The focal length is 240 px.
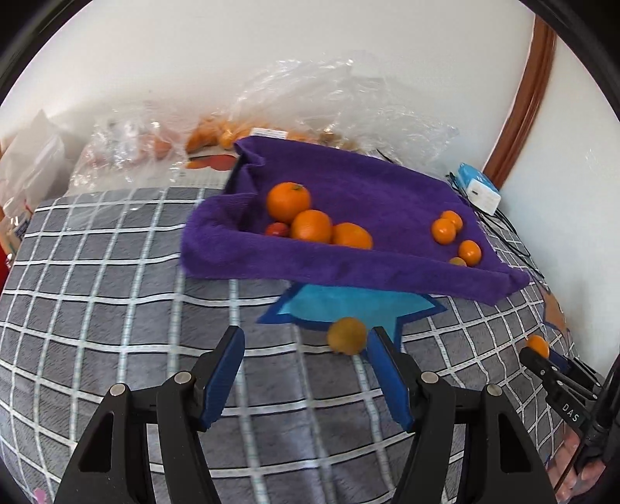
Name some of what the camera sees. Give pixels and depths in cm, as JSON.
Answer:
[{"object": "dull yellowish fruit", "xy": [346, 335], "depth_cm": 15.0}]

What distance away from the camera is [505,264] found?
0.710ft

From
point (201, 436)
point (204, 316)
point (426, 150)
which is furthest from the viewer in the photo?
point (426, 150)

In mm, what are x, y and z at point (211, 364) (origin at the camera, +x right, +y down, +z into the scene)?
(-35, 35, 78)

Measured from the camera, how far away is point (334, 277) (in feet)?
0.613

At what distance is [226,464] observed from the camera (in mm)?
93

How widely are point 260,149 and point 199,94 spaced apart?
0.691ft

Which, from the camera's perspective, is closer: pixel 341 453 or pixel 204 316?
pixel 341 453

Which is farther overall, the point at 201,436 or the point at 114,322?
the point at 114,322

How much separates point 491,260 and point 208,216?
319 millimetres

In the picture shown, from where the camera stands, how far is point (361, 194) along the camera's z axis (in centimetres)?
29.5

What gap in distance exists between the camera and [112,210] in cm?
18.5

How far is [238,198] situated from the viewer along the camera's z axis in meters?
0.187

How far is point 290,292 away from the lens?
0.181 m

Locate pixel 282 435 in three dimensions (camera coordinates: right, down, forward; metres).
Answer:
(-0.014, 0.096, 0.113)

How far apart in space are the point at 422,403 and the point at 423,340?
0.133 metres

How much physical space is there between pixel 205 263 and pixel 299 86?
33.7 centimetres

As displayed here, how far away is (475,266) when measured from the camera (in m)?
0.255
